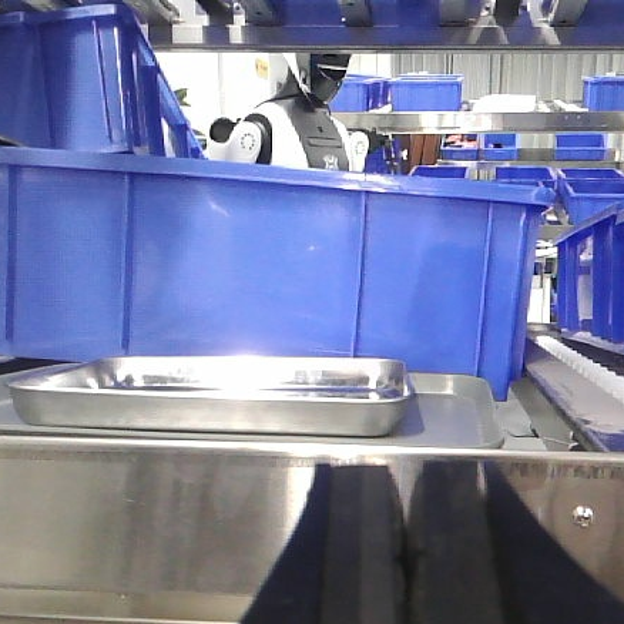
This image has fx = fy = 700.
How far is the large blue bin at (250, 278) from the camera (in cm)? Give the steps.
Actual span ~ 15.0 cm
Edges: (244, 352), (260, 166)
Span in pixels = sqrt((260 - 244)**2 + (352 - 166)**2) = 187 px
Distance from the camera = focal length * actual span / span in pixels = 700 * 15.0 / 187 = 56.1 cm
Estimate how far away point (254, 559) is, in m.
0.30
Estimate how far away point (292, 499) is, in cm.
30.2
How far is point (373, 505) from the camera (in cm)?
10.1
